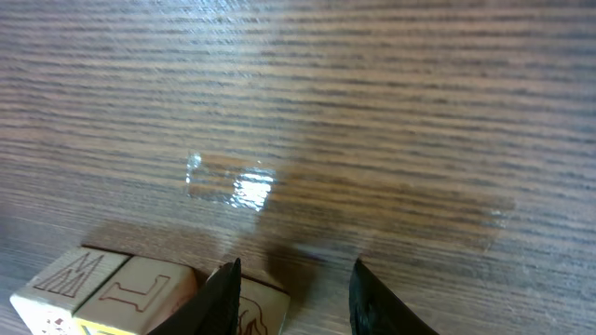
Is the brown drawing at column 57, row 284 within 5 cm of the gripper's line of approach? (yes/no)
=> no
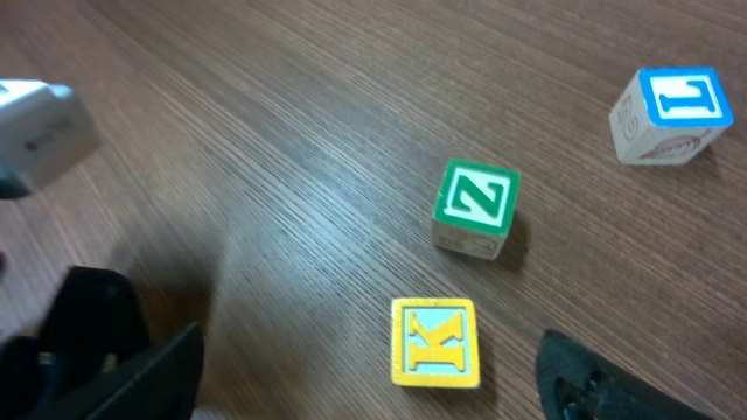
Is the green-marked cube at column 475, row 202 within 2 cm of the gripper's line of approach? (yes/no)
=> no
